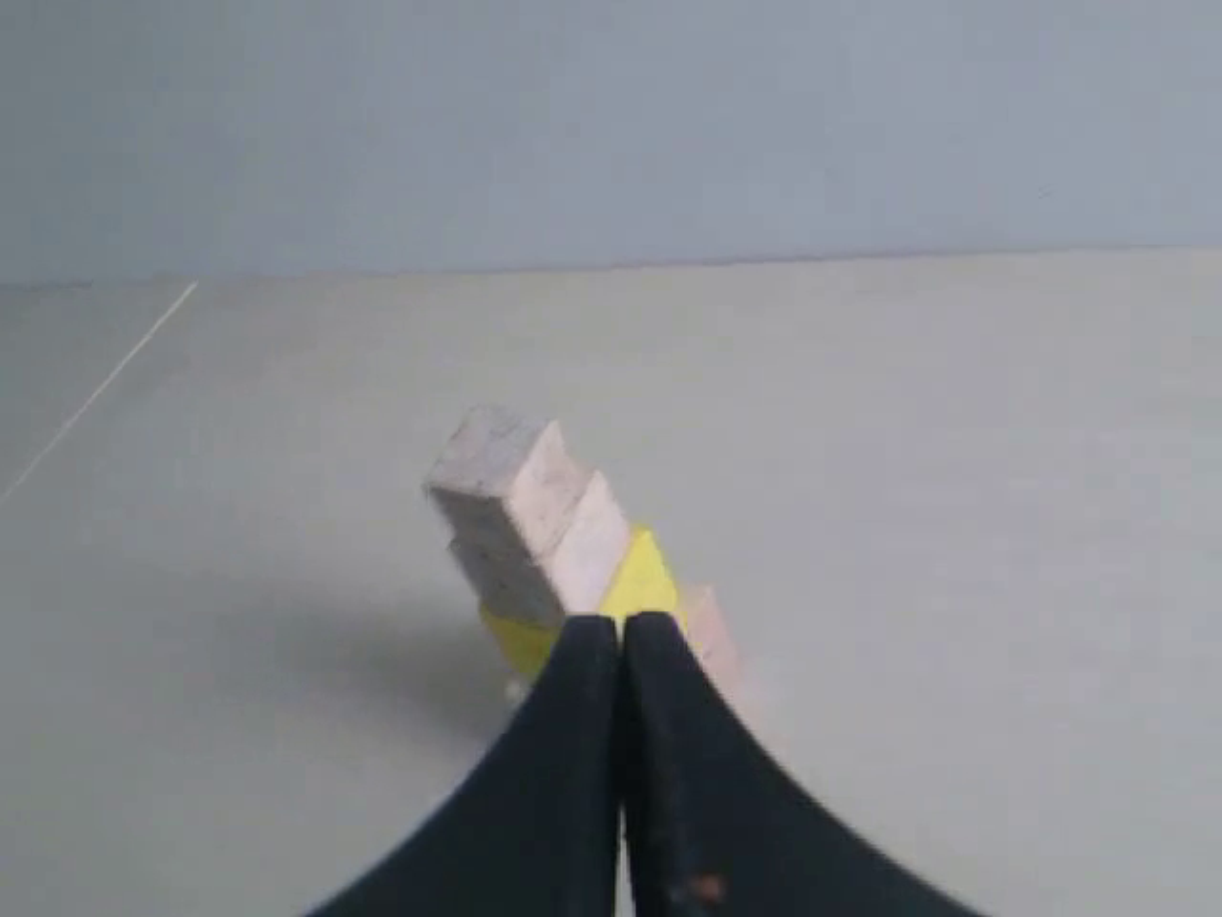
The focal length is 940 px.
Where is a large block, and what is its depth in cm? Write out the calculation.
Location: (506, 486)
Endpoints: (443, 449), (571, 514)
Size in the image = √((571 − 443)² + (514 − 449)²) = 144 px
Actual size ≈ 5.5 cm
Distance from the camera = focal length × actual size ÷ size in the image = 940 × 5.5 ÷ 144 = 35.9 cm
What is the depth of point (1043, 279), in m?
0.630
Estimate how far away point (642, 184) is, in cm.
72.1
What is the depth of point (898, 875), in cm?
6.5
